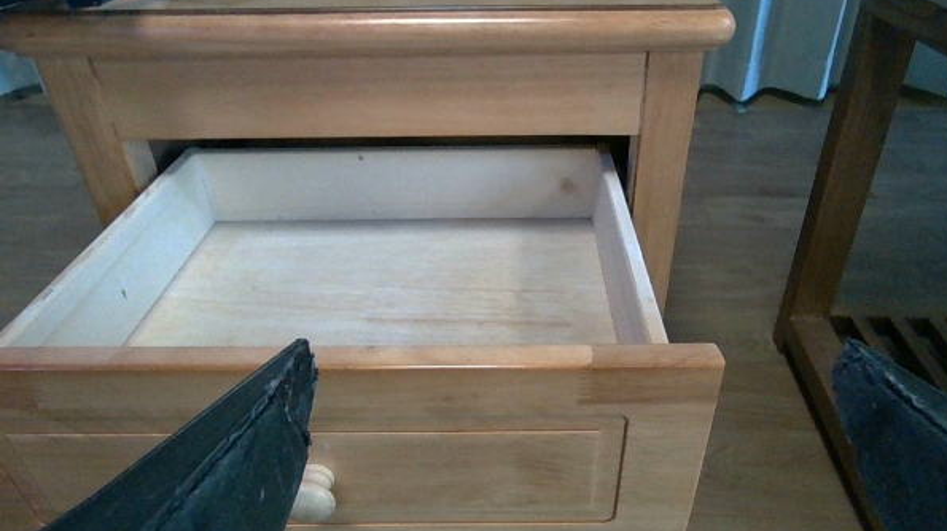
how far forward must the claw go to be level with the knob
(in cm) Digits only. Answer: 10.3
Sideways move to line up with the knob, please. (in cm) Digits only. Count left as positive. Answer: 9.5
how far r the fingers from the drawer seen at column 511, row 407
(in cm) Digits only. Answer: 18.6
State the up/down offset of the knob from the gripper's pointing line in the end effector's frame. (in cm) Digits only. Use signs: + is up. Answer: -18.4
